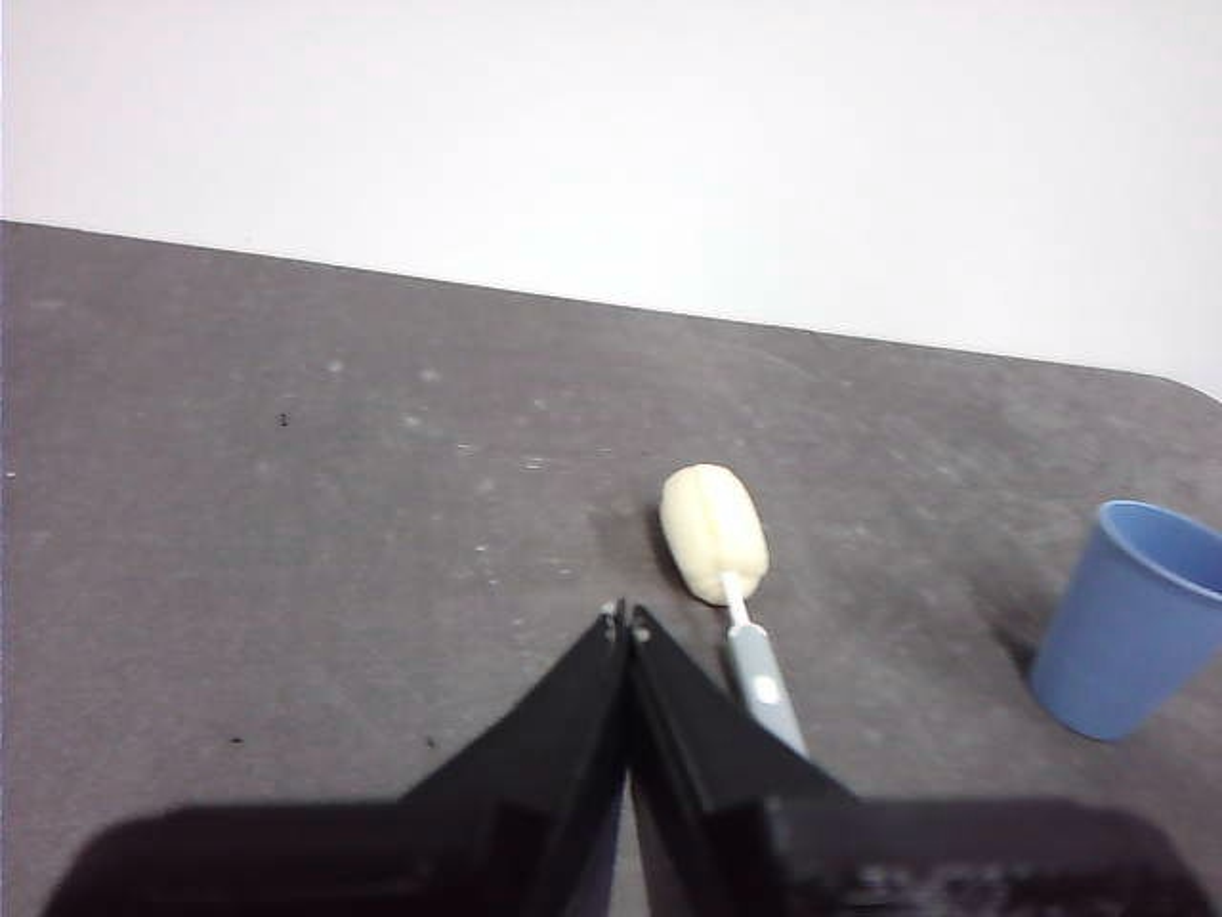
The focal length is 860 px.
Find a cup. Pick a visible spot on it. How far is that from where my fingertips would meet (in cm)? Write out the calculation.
Where the fingertips would meet: at (624, 635), depth: about 13.3 cm
Cup: at (1135, 625), depth: about 41.4 cm
Forward = object depth - fingertip depth = 41.4 - 13.3 = 28.1 cm
Right of the fingertips: about 24.2 cm
Down from the fingertips: about 5.2 cm
Total distance = sqrt(forward^2 + right^2 + down^2) = sqrt(28.1^2 + 24.2^2 + 5.2^2) = 37.4 cm
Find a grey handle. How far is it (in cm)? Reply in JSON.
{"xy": [760, 682], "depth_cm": 40.2}
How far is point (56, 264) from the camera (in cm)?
64.3
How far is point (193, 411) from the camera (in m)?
0.522
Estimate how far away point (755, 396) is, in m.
0.743
